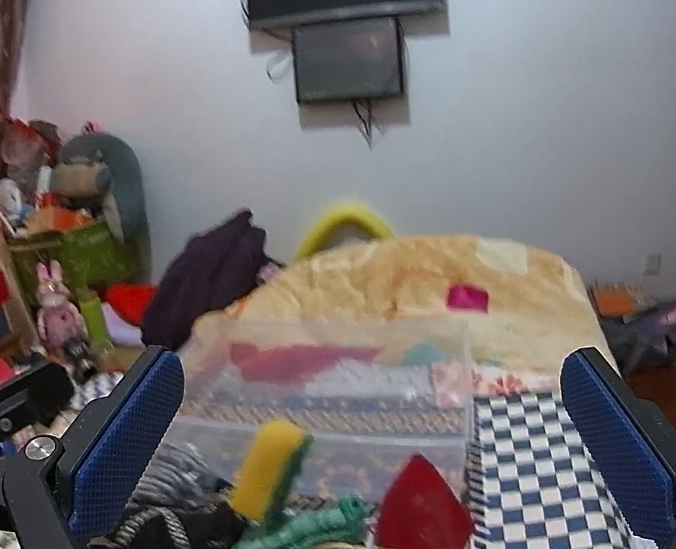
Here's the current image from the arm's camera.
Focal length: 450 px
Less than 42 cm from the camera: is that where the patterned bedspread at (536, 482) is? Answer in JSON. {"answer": true}
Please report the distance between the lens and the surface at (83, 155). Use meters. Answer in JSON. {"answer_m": 1.72}
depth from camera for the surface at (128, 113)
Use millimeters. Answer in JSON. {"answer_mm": 1760}
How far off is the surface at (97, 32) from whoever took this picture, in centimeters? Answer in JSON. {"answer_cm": 166}
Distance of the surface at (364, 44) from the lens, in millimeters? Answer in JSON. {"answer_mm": 1433}
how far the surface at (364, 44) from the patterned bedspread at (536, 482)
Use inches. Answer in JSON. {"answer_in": 59}
